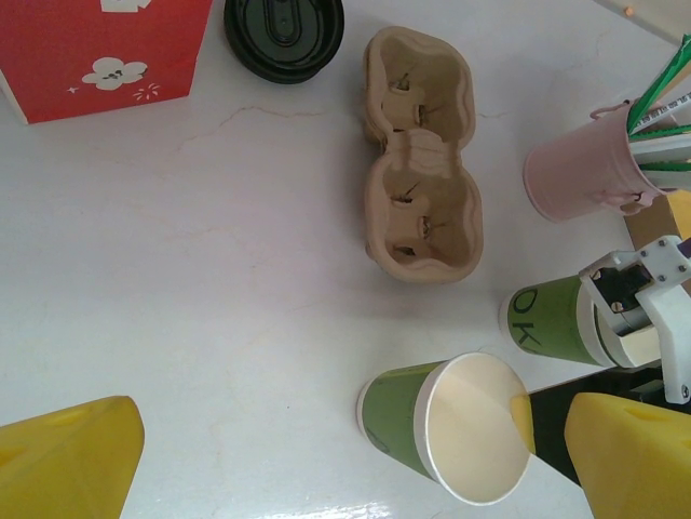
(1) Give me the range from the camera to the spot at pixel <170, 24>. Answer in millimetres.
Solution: approx. 233 mm
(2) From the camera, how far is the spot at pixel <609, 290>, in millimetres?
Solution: approx. 219 mm
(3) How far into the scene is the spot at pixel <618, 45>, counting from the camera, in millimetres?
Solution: approx. 595 mm
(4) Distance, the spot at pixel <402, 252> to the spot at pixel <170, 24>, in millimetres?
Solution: approx. 238 mm
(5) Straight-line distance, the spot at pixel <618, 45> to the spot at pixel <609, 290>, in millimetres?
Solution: approx. 551 mm
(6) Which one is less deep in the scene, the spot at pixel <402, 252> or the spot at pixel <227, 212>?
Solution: the spot at pixel <227, 212>
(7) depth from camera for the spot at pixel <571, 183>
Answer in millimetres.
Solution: approx. 422 mm
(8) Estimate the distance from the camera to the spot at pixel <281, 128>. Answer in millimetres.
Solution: approx. 354 mm
